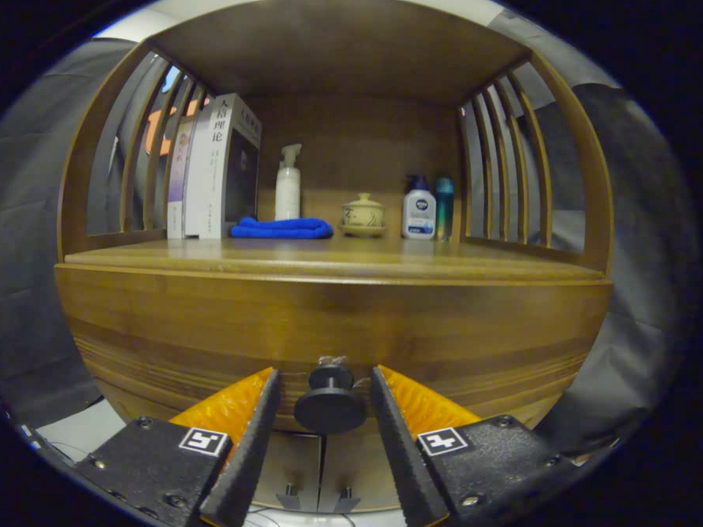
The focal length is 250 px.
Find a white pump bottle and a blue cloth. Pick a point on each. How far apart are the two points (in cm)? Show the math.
White pump bottle: pixel (289, 175), depth ≈ 40.0 cm
Blue cloth: pixel (310, 227), depth ≈ 32.9 cm
Offset across the image ≈ 13.1 cm
Depth offset = 40.0 - 32.9 = 7.1 cm
Straight-line distance = √(offset across the image² + depth offset²) = √(13.1² + 7.1²) = 14.9 cm
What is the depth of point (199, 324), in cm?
13.9
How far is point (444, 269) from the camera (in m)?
0.14
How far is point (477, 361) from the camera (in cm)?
14.3
